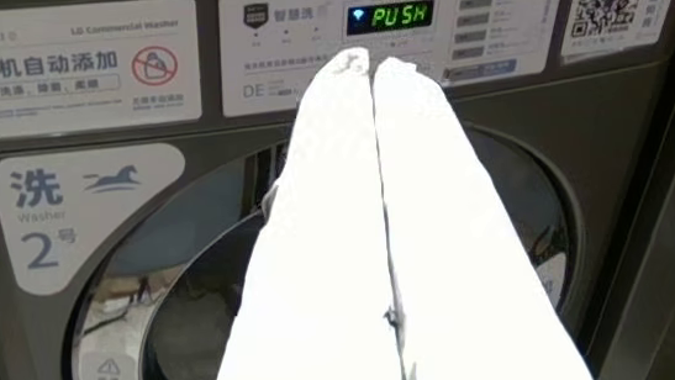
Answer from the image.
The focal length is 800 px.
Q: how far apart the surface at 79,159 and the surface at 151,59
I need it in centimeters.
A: around 10.3 cm
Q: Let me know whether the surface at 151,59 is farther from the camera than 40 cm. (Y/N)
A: Y
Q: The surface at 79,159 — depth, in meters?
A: around 0.615 m
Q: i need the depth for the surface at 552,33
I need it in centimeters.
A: around 68.0 cm
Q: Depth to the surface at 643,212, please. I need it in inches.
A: around 36.4 in
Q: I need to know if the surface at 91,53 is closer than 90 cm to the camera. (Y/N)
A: Y
